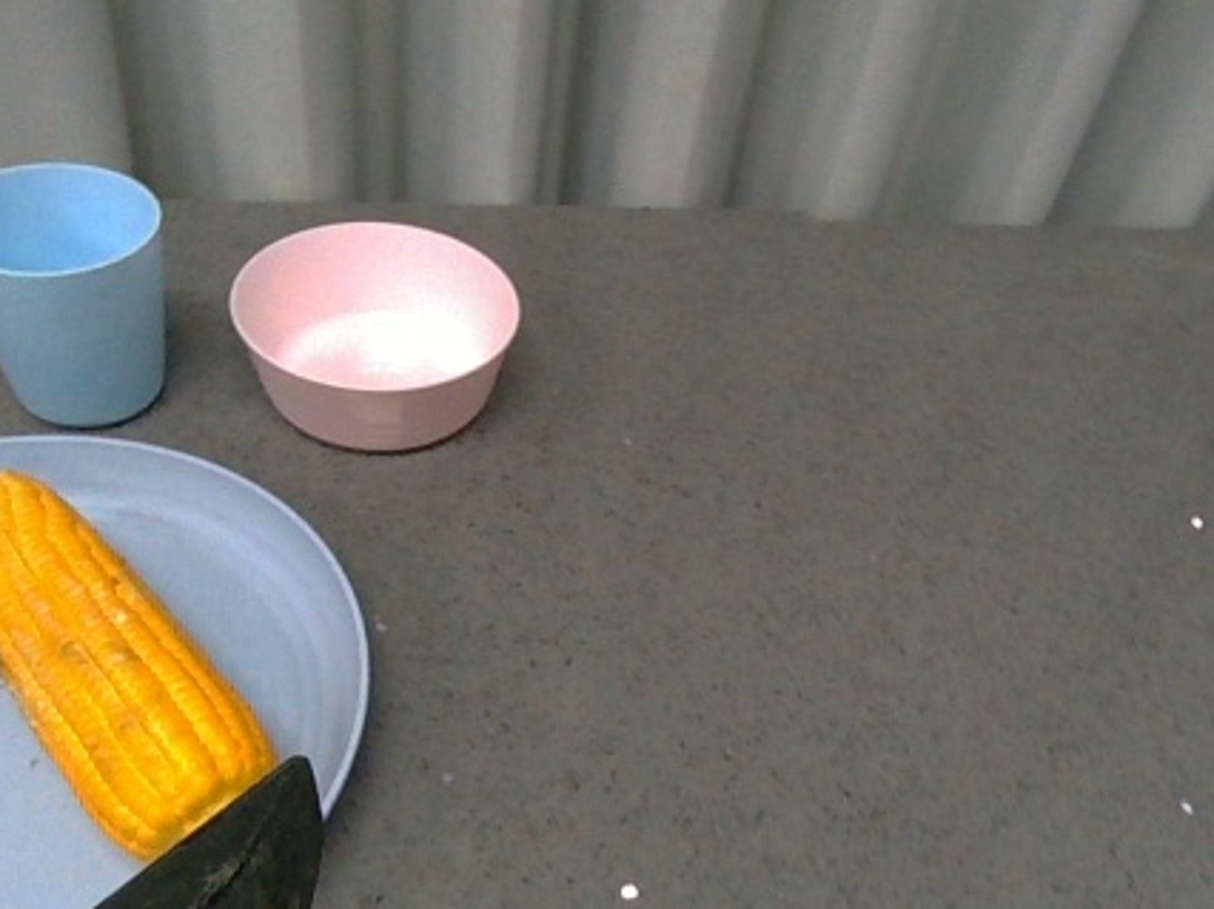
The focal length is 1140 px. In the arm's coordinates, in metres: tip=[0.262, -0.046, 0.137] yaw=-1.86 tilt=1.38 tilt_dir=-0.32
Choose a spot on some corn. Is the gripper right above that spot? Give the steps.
Corn: pixel (143, 725)
Where the gripper would land: below the image
Gap right in the image ≈ -0.131 m
Gap up in the image ≈ 0.141 m
Image right, in the arm's axes = (cos(yaw), sin(yaw)) = (cos(-1.86), sin(-1.86)) = (-0.285, -0.958)
Image up, in the arm's axes = (-sin(yaw), cos(yaw)) = (0.958, -0.285)
Move = gap right * image right + gap up * image up = -0.131 * (-0.285, -0.958) + 0.141 * (0.958, -0.285) = (0.172, 0.085) m
New position = tip + move = (0.262, -0.046) + (0.172, 0.085) = (0.434, 0.039) m
Length of the move = sqrt(0.172^2 + 0.085^2) = 0.192 m
Lined up (within 0.02 m)? 0.192 >= 0.02, so no
